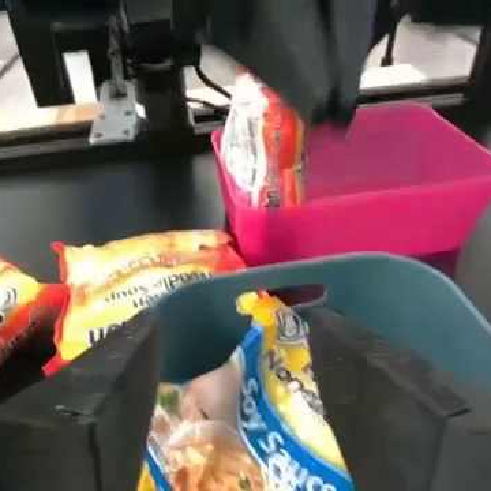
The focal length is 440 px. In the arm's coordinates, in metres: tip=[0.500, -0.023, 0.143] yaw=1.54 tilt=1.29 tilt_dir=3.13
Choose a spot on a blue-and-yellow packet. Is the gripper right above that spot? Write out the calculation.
Blue-and-yellow packet: pixel (269, 409)
Where the gripper would land: (244, 482)
Error right in the picture ≈ 0.012 m
Error up in the picture ≈ 0.027 m
Picture right, in the arm's axes = (cos(yaw), sin(yaw)) = (cos(1.54), sin(1.54)) = (0.031, 1.000)
Picture up, in the arm's axes = (-sin(yaw), cos(yaw)) = (-1.000, 0.031)
Move = error right × picture right + error up × picture up = 0.012 × (0.031, 1.000) + 0.027 × (-1.000, 0.031) = (-0.027, 0.013) m
Goal = tip + move = (0.500, -0.023) + (-0.027, 0.013) = (0.473, -0.010) m
Length of the move = √((-0.027)² + 0.013²) = 0.030 m
Lined up (within 0.02 m)? 0.030 ≥ 0.02, so no
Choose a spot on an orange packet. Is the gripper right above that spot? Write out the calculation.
Orange packet: pixel (261, 143)
Where the gripper would land: (244, 482)
Error right in the picture ≈ 0.028 m
Error up in the picture ≈ 0.184 m
Picture right, in the arm's axes = (cos(yaw), sin(yaw)) = (cos(1.54), sin(1.54)) = (0.031, 1.000)
Picture up, in the arm's axes = (-sin(yaw), cos(yaw)) = (-1.000, 0.031)
Move = error right × picture right + error up × picture up = 0.028 × (0.031, 1.000) + 0.184 × (-1.000, 0.031) = (-0.183, 0.034) m
Goal = tip + move = (0.500, -0.023) + (-0.183, 0.034) = (0.317, 0.011) m
Length of the move = √((-0.183)² + 0.034²) = 0.186 m
Lined up (within 0.02 m)? 0.186 ≥ 0.02, so no
